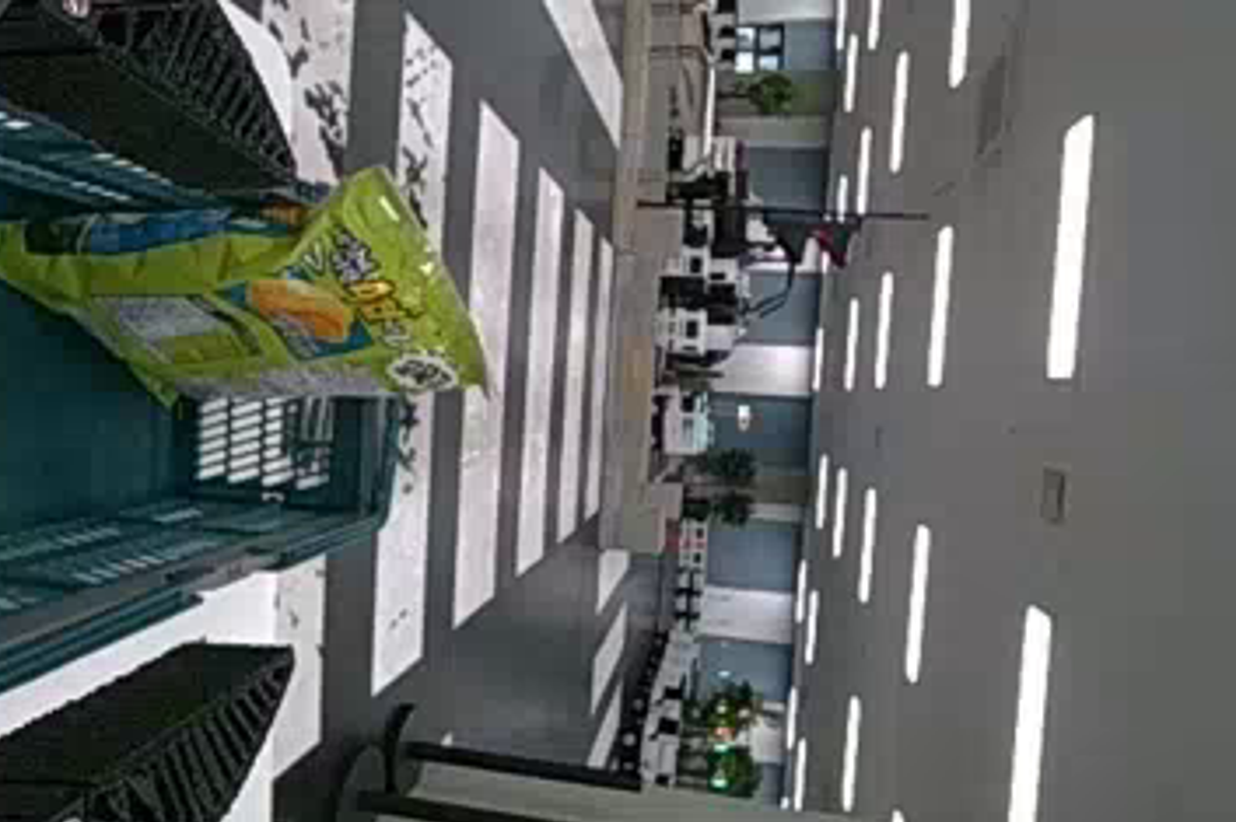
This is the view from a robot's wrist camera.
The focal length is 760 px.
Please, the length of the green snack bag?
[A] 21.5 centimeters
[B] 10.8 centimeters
A
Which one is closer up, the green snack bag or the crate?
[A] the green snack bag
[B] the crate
A
